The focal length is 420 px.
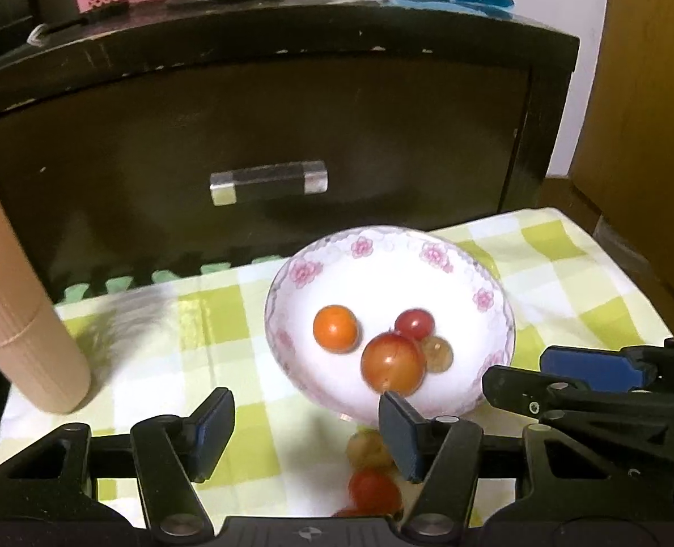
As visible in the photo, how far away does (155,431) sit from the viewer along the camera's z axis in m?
0.091

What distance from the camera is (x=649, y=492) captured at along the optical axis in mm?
57

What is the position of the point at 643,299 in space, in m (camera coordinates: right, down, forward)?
(0.304, 0.020, 0.340)

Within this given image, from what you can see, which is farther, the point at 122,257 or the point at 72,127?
the point at 122,257

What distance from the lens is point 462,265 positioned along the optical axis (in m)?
0.348

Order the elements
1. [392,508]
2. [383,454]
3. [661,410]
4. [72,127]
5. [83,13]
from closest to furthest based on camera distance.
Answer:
[661,410] → [392,508] → [383,454] → [72,127] → [83,13]

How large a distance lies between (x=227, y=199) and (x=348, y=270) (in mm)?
118

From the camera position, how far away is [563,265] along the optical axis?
37.5 cm

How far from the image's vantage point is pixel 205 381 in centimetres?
29.6

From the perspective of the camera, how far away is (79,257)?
13.27 inches

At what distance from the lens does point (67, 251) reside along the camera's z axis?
330mm

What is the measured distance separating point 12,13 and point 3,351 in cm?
46.7

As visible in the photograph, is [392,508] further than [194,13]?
No

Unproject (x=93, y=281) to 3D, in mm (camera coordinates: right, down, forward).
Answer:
(-232, 4, 358)

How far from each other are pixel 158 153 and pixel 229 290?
0.131 m

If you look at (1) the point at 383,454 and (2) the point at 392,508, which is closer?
(2) the point at 392,508

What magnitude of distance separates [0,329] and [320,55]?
0.279 metres

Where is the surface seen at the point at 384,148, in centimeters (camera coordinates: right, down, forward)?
(4.0, -10.5, 34.3)

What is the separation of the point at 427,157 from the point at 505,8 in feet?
0.826

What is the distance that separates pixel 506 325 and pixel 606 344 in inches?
4.50

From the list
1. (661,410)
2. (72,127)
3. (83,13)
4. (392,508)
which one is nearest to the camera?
(661,410)

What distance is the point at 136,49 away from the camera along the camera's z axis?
239mm

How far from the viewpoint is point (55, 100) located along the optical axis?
0.243m
